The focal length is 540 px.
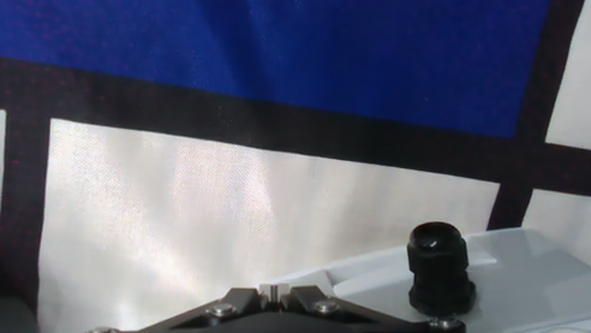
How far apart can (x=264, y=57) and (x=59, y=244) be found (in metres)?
0.15

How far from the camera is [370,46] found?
0.926 feet

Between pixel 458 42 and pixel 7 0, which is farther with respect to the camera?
pixel 458 42

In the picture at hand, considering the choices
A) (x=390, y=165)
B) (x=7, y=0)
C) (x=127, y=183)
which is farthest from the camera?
(x=390, y=165)

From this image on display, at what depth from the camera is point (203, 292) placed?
30.6 cm

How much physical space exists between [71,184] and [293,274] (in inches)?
5.04

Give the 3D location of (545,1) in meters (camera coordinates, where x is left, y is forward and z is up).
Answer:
(-0.133, 0.290, 0.088)

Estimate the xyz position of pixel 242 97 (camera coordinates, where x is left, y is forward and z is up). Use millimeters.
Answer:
(28, 279, 36)

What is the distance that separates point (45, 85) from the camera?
10.34 inches

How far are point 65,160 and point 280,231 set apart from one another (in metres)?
0.12

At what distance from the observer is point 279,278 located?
12.12 inches

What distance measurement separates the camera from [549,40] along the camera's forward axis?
11.66 inches

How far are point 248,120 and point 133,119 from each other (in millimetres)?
58

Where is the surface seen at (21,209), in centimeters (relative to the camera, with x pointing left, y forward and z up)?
(14.1, 27.8, -2.2)

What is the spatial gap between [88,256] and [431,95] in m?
0.20

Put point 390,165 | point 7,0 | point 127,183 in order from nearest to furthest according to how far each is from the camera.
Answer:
point 7,0 < point 127,183 < point 390,165

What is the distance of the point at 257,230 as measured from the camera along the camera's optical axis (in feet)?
0.99

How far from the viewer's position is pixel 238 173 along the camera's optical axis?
0.29 metres

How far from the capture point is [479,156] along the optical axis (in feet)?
1.01

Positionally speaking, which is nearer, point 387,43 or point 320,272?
point 387,43

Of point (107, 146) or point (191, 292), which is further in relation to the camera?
point (191, 292)

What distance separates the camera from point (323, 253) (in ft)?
1.02

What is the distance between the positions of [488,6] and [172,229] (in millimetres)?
205
